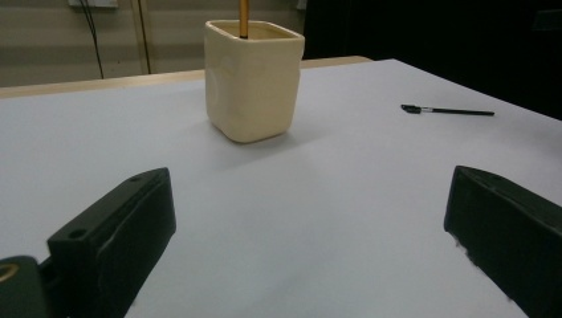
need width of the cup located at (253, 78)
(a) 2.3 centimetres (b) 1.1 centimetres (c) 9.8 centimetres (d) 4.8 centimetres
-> c
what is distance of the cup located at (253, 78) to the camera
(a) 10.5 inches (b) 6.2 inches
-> a
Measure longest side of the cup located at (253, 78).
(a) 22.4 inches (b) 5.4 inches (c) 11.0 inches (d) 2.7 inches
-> b
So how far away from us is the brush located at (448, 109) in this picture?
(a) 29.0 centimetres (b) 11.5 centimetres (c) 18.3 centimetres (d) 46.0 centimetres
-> d
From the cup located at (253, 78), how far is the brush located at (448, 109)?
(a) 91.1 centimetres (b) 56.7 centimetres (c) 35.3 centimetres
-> c
